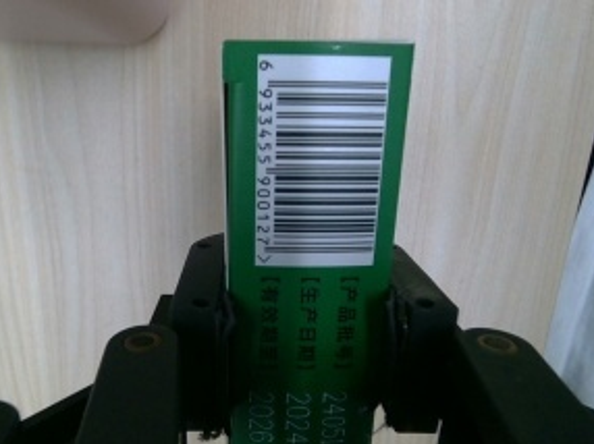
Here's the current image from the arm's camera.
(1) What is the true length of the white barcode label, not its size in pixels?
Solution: 0.035 m
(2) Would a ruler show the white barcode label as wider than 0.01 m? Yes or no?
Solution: Yes
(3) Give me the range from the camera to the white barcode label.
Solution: 0.073 m
